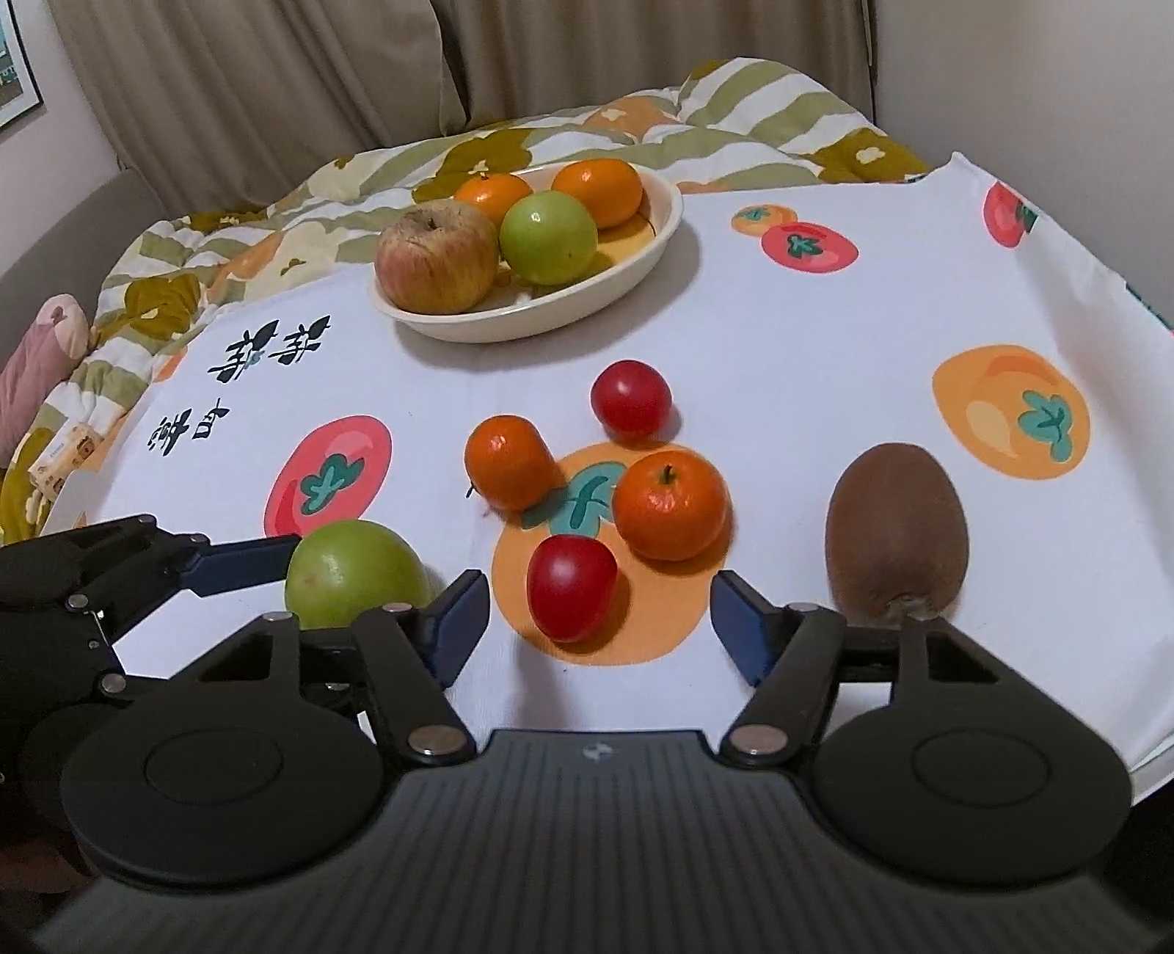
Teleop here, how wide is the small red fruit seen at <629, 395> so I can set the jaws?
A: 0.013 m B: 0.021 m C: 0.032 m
C
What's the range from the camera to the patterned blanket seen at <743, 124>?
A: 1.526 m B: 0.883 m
B
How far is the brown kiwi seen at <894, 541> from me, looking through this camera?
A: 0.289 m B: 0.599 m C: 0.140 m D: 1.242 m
C
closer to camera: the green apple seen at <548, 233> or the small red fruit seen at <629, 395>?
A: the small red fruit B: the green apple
A
